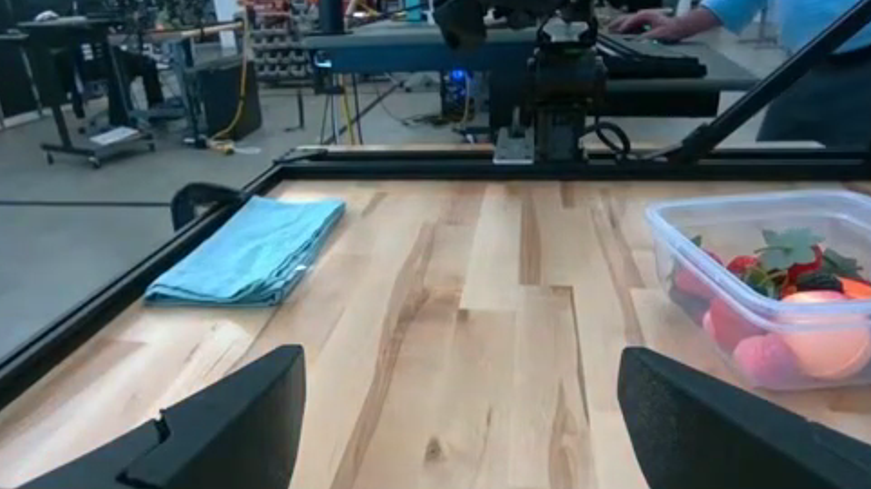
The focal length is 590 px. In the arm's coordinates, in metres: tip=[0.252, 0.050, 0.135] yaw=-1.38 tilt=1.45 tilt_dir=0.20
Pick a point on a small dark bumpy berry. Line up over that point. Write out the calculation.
Small dark bumpy berry: pixel (817, 279)
Going straight down, the gripper lands: below the picture
Gap right in the picture ≈ 0.276 m
Gap up in the picture ≈ 0.288 m
Picture right, in the arm's axes = (cos(yaw), sin(yaw)) = (cos(-1.38), sin(-1.38)) = (0.190, -0.982)
Picture up, in the arm's axes = (-sin(yaw), cos(yaw)) = (0.982, 0.190)
Move = gap right * picture right + gap up * picture up = 0.276 * (0.190, -0.982) + 0.288 * (0.982, 0.190) = (0.335, -0.216) m
New position = tip + move = (0.252, 0.050) + (0.335, -0.216) = (0.587, -0.166) m
Length of the move = sqrt(0.335^2 + (-0.216)^2) = 0.399 m
Lined up to begin with (within 0.02 m)? 0.399 >= 0.02, so no
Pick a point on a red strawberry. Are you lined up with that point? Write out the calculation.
Red strawberry: pixel (728, 328)
Going straight down, the gripper lands: below the picture
Gap right in the picture ≈ 0.190 m
Gap up in the picture ≈ 0.240 m
Picture right, in the arm's axes = (cos(yaw), sin(yaw)) = (cos(-1.38), sin(-1.38)) = (0.190, -0.982)
Picture up, in the arm's axes = (-sin(yaw), cos(yaw)) = (0.982, 0.190)
Move = gap right * picture right + gap up * picture up = 0.190 * (0.190, -0.982) + 0.240 * (0.982, 0.190) = (0.272, -0.141) m
New position = tip + move = (0.252, 0.050) + (0.272, -0.141) = (0.524, -0.091) m
Length of the move = sqrt(0.272^2 + (-0.141)^2) = 0.306 m
Lined up (within 0.02 m)? 0.306 >= 0.02, so no
